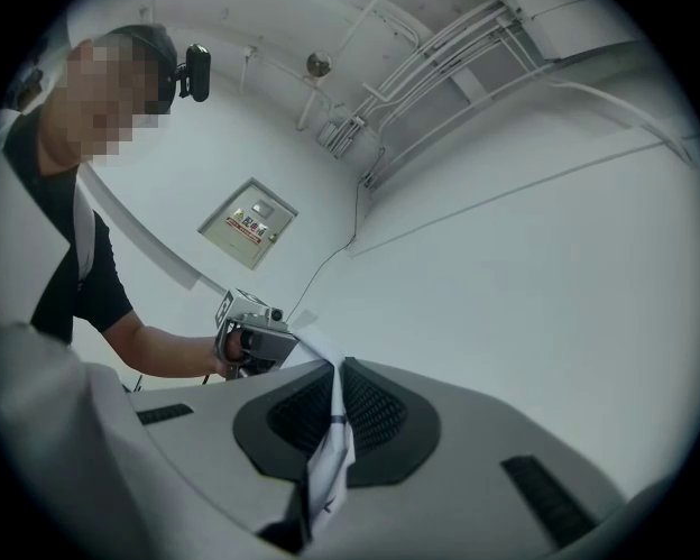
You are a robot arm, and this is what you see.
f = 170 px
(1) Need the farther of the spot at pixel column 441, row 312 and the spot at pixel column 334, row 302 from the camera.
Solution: the spot at pixel column 334, row 302
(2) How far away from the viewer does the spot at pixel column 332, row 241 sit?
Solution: 133.6 cm
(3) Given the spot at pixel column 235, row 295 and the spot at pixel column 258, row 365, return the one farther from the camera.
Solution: the spot at pixel column 235, row 295
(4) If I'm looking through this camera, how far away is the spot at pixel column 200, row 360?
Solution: 18.9 cm
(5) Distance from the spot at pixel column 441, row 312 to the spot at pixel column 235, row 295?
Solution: 47.6 cm
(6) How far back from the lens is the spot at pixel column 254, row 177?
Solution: 104.9 cm
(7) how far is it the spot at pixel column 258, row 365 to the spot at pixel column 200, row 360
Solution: 11.6 cm
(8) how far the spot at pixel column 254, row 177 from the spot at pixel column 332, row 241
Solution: 78.8 cm
